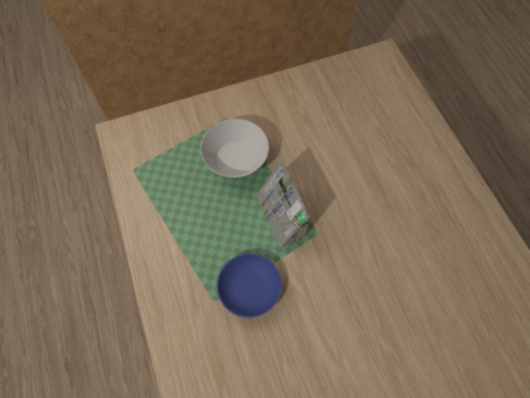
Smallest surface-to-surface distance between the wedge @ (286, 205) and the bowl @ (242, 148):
3cm
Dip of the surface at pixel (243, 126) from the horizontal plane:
60 degrees
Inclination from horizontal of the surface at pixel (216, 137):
59 degrees
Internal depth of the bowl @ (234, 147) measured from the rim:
4cm
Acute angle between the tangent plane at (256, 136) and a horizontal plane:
60 degrees
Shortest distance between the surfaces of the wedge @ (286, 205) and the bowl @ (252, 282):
4cm
